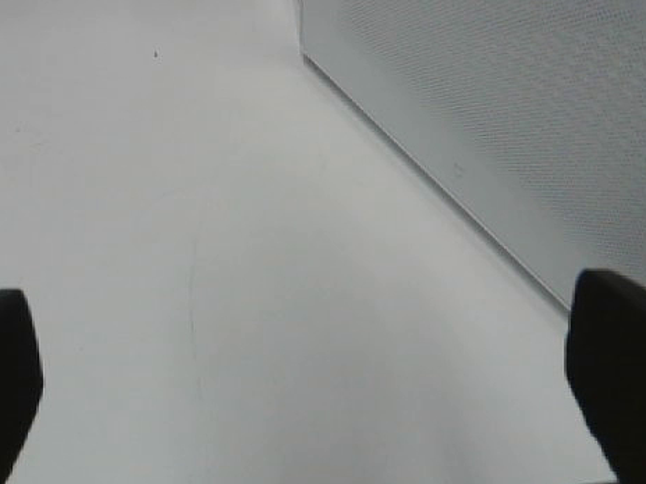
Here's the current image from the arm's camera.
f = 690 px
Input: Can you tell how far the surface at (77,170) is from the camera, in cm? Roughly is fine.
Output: Depth: 47 cm.
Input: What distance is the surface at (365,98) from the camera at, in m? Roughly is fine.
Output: 0.49 m from the camera.
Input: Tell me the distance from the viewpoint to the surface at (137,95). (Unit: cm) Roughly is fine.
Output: 51 cm or so.
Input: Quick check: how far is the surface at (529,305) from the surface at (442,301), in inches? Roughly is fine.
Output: About 2 in.
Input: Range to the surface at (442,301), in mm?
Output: I'd say 421 mm.
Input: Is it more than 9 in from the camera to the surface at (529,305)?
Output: Yep
